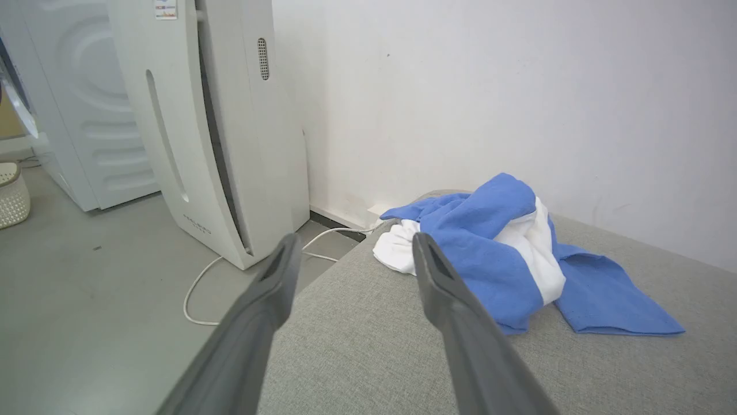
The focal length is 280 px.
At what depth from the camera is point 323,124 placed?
911mm

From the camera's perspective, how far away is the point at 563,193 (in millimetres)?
588

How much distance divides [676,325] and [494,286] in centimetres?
17.9

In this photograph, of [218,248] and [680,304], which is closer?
[680,304]

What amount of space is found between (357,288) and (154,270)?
2.830 feet

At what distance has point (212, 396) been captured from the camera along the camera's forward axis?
5.1 cm

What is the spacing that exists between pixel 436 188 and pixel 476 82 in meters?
0.275

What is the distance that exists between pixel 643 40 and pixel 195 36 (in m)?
0.771

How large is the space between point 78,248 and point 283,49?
994 millimetres

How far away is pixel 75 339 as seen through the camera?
2.151 ft

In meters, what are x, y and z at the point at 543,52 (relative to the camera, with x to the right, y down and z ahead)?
(0.329, -0.275, 0.512)

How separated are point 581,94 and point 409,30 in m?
0.375

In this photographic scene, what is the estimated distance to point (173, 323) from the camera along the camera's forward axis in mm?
708

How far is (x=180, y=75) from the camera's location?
56.3 centimetres

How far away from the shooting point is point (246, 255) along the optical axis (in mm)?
845

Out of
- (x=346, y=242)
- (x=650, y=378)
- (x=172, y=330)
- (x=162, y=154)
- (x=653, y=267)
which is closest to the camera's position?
(x=650, y=378)

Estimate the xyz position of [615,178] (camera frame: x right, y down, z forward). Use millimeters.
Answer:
(476, -41, 524)

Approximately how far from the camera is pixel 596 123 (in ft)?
1.669

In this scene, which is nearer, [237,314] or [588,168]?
[237,314]

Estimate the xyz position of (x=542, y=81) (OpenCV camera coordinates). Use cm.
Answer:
(33.7, -22.8, 53.2)

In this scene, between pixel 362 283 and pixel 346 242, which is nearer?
pixel 362 283

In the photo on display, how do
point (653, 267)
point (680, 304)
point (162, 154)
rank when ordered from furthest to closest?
point (162, 154)
point (653, 267)
point (680, 304)

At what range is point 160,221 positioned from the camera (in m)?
1.114
